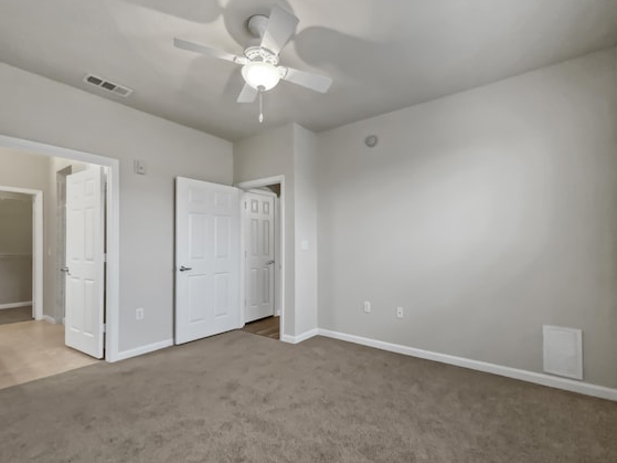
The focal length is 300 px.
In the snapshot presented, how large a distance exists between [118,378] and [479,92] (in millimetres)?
4304

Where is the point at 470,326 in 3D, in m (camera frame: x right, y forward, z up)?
(1.59, 2.87, -0.93)

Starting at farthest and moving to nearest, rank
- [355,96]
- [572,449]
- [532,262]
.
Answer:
[355,96] → [532,262] → [572,449]

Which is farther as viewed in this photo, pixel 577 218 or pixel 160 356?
pixel 160 356

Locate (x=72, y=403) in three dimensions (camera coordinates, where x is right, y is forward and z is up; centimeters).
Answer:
(-180, 238, -132)

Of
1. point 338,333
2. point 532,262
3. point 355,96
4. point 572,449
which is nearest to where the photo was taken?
point 572,449

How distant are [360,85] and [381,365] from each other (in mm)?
2747

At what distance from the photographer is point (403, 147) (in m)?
3.36

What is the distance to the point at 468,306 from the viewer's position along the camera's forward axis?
9.46 feet

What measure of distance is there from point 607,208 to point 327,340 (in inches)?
118

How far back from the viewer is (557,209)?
8.07 ft

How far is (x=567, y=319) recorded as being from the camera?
7.89 ft

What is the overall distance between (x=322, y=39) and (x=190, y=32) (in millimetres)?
938

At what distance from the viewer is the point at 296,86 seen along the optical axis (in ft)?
9.53

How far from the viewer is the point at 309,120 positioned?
3.72 metres

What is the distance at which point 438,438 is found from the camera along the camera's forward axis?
184 centimetres

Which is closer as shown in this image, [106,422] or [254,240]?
[106,422]

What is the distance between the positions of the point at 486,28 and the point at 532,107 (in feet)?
3.08

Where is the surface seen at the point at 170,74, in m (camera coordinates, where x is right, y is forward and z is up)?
(-1.20, 2.73, 1.37)

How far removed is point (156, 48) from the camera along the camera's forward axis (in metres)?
2.37

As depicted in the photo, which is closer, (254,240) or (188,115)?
(188,115)

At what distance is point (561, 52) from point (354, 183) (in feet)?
7.13

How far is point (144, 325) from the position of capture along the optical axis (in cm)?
347
